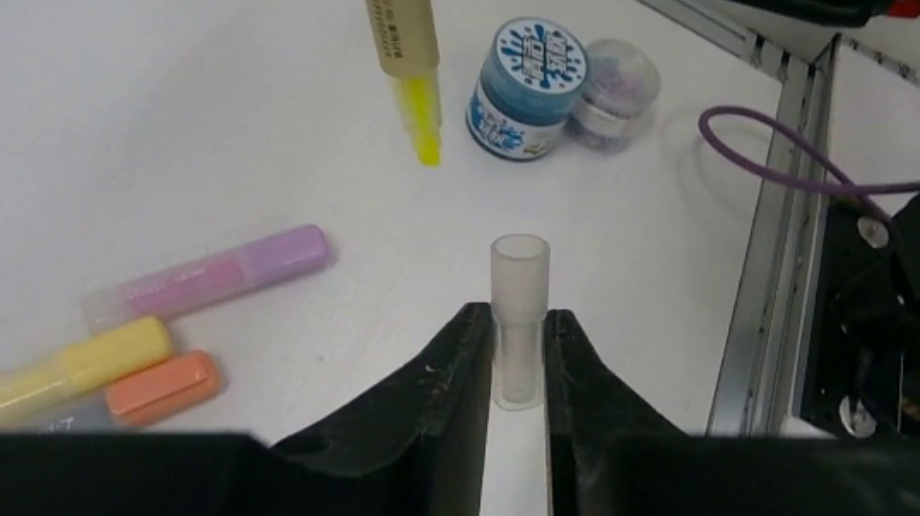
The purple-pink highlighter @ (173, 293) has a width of 24 millimetres.
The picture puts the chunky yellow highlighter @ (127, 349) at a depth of 305 millimetres.
